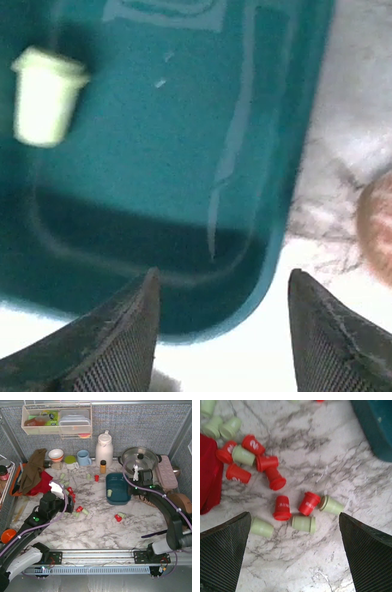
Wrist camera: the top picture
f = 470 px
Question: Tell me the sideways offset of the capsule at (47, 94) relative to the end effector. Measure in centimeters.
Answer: Left 9 cm.

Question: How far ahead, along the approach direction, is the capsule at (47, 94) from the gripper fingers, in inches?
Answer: 5 in.

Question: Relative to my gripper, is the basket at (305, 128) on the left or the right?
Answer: Right.

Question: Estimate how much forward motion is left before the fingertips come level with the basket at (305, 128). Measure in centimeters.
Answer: 7 cm.

